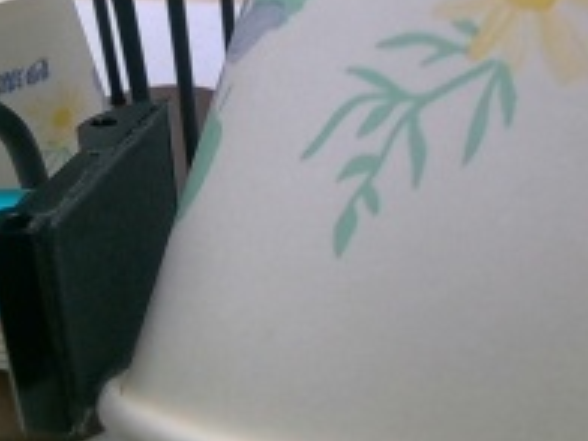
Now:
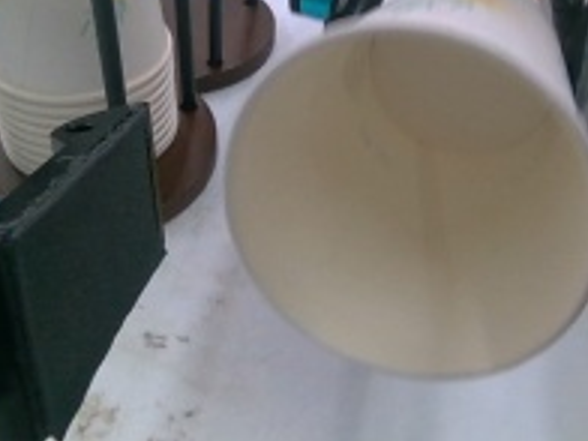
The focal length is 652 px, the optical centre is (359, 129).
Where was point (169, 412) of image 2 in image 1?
out of view
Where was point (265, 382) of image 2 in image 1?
out of view
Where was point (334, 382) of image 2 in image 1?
out of view
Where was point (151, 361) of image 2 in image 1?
out of view
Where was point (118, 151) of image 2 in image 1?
on the gripper
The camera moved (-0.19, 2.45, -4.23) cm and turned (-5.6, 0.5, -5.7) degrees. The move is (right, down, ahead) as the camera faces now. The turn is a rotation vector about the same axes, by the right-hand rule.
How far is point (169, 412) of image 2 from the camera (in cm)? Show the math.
Match in image 1: out of view, so can't triangulate
Depth ≈ 20.7 cm
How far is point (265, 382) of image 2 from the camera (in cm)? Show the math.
Match in image 1: out of view, so can't triangulate
Depth ≈ 21.9 cm
